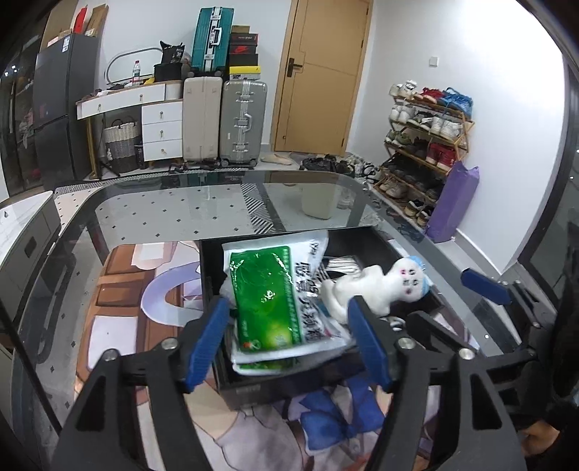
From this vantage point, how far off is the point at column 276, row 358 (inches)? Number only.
4.6
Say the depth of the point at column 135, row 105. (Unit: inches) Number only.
45.2
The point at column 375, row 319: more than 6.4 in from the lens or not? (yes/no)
No
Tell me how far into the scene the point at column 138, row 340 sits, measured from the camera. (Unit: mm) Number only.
152
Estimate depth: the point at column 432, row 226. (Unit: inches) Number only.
49.4
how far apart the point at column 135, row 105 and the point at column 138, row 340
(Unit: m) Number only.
1.814
